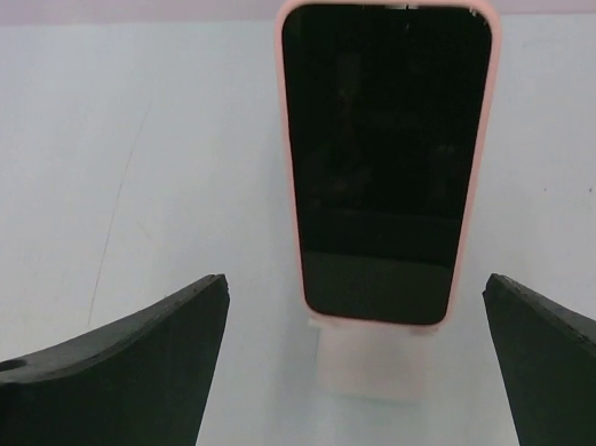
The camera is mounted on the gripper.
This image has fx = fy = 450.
the pink case at pixel 383,153 forward distance from tips along the gripper's axis (centimeters) = 5.2
the small white stand at pixel 375,359 depth (centimeters) = 26.4
the small white stand at pixel 375,359 lateral position vs fingertips (centimeters; use signs: + is right) = 1.1
the pink case at pixel 383,153 horizontal side vs hand = right
